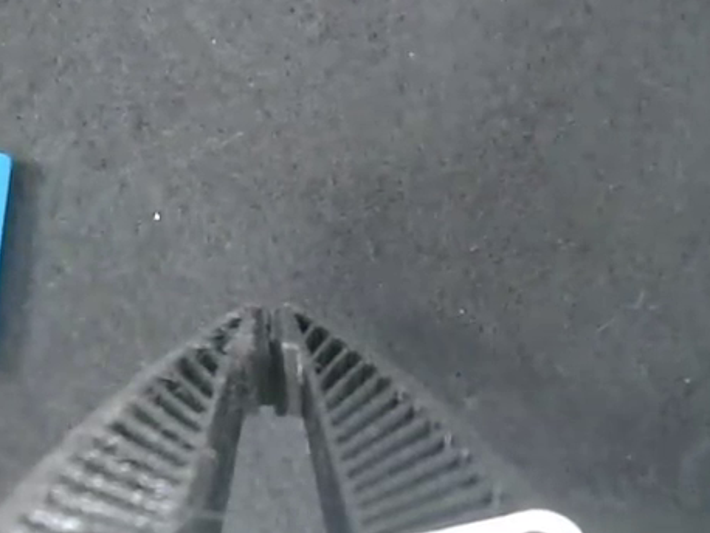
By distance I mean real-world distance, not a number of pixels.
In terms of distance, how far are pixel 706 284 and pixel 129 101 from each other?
124 millimetres

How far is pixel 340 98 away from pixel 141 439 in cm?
8.2

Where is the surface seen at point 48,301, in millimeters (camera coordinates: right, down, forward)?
(-65, 7, 148)

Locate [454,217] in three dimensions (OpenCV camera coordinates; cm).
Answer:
(2.0, -1.0, 14.5)

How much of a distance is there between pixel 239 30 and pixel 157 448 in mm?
92

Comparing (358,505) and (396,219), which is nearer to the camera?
(358,505)

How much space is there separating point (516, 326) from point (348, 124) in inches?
2.12

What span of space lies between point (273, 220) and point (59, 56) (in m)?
0.059

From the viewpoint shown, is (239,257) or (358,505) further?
(239,257)

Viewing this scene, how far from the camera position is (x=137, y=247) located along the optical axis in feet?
0.483

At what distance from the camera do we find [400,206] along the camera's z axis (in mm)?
145

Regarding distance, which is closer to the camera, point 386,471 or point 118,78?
point 386,471

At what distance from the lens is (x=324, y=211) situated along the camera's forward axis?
0.146 metres

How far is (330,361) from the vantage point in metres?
0.117

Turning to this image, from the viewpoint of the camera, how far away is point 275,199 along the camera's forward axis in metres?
0.146

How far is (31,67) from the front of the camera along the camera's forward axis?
5.82 inches

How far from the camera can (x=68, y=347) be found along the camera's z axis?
0.148 m

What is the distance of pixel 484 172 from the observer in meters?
0.145

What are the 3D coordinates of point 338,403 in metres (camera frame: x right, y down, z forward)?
(-0.002, 0.020, 0.105)

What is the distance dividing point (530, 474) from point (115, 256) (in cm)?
9.6

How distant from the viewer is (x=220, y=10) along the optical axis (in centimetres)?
14.6
